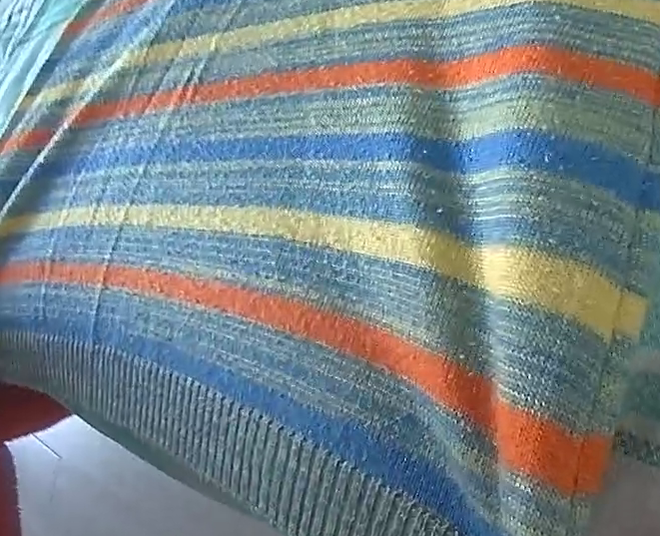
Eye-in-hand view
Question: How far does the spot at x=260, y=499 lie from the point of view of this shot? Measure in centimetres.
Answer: 15.7 centimetres

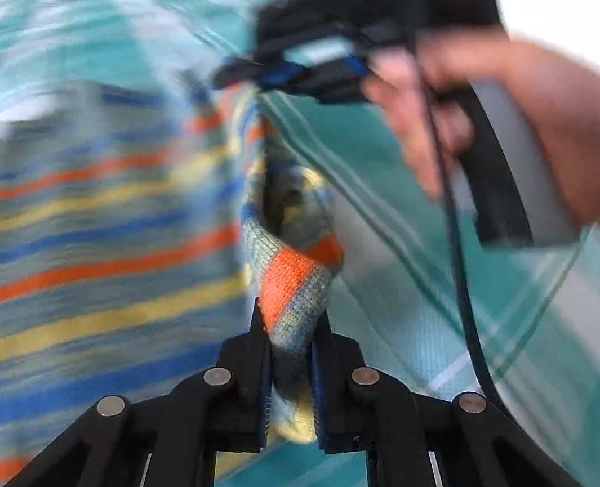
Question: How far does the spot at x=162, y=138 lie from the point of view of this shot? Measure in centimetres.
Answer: 20.3 centimetres

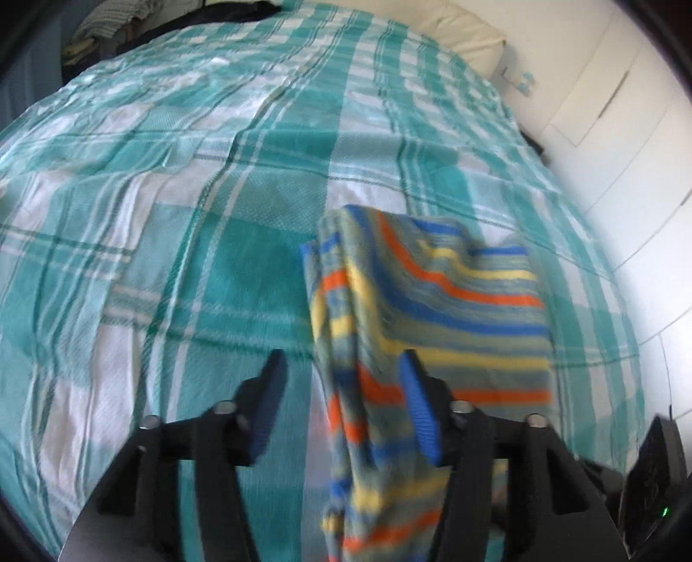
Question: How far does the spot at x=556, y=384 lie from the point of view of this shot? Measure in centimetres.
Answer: 18.9 centimetres

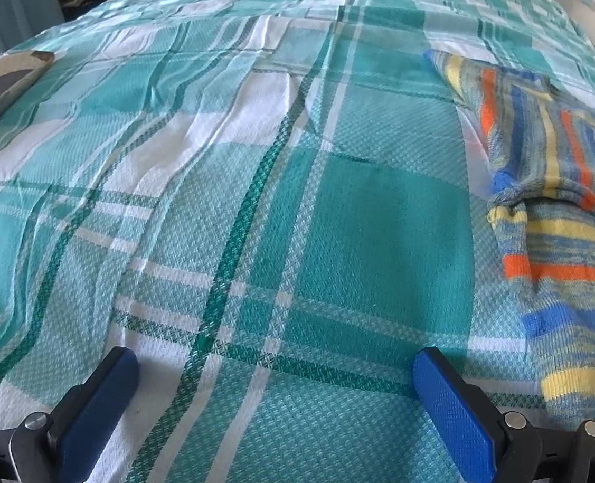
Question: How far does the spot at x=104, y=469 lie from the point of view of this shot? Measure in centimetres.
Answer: 6.9 centimetres

